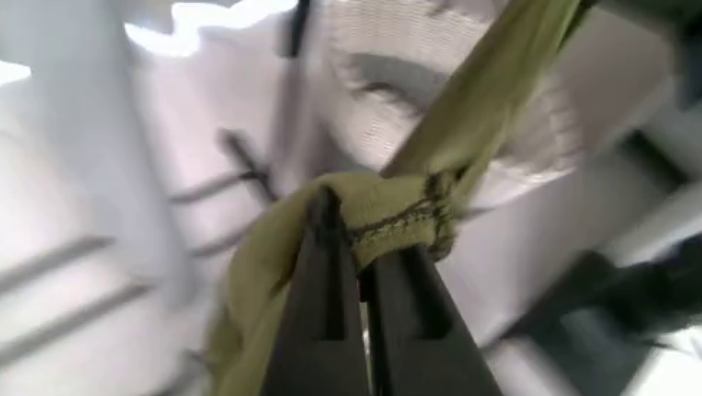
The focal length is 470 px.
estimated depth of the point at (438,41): 0.971 metres.
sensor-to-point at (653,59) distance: 1.272 metres.
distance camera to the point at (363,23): 0.970 metres.
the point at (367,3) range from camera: 0.935 metres.
